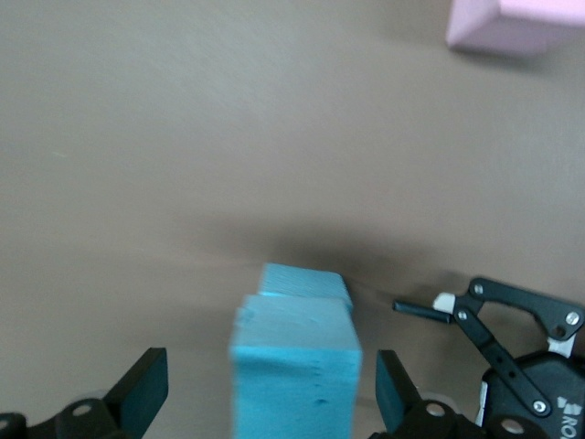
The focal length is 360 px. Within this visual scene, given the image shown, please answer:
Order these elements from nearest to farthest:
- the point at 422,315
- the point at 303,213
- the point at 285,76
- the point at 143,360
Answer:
the point at 143,360, the point at 422,315, the point at 285,76, the point at 303,213

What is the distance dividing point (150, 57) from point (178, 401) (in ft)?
0.888

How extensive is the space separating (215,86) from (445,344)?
27.1 centimetres

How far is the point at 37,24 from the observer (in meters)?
0.234

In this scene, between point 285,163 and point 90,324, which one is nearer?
point 285,163

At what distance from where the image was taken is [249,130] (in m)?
0.253

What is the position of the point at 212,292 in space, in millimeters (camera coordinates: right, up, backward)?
(-65, -54, -278)

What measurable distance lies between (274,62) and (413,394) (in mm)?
218

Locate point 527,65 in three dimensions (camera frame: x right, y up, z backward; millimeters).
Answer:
(165, 112, -250)

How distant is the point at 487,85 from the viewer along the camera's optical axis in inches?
9.91

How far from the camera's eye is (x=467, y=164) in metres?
0.263

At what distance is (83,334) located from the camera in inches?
11.10

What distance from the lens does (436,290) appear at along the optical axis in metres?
0.283

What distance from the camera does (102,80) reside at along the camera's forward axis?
0.243 m

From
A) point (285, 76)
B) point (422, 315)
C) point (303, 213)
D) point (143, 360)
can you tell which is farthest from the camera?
point (303, 213)

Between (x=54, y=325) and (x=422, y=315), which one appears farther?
(x=54, y=325)

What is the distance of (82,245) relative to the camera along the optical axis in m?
0.267

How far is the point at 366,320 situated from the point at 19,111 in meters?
0.298

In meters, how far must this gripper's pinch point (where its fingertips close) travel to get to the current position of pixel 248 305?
0.032

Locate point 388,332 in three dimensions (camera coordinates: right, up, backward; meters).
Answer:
(0.077, -0.089, -0.289)

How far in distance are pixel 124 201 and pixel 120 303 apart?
81 millimetres

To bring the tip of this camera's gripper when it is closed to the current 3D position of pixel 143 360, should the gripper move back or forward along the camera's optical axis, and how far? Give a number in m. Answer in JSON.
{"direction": "back", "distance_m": 0.030}

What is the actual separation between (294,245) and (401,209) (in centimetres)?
8.6

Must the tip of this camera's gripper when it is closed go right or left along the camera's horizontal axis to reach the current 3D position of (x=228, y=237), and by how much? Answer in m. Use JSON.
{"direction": "left", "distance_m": 0.040}

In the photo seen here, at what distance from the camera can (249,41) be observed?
24.1 centimetres

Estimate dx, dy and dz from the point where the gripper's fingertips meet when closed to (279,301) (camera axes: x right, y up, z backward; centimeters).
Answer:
(0.2, 2.0, -2.7)

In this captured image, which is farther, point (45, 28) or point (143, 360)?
point (45, 28)
